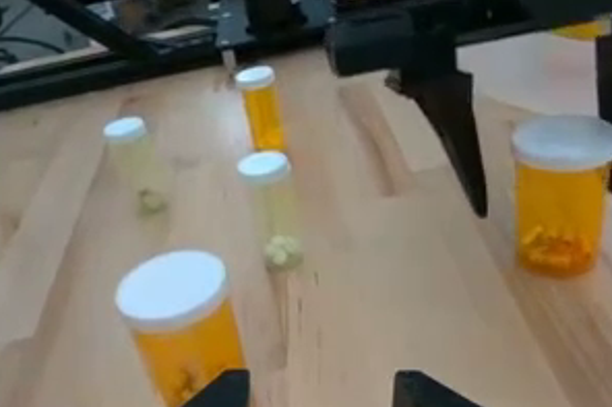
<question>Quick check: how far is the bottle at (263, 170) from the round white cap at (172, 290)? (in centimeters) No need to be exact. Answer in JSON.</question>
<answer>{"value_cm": 11}</answer>
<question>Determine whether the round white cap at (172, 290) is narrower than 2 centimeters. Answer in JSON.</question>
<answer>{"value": false}</answer>
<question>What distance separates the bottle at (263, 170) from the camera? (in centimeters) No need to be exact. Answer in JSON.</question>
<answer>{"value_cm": 34}</answer>
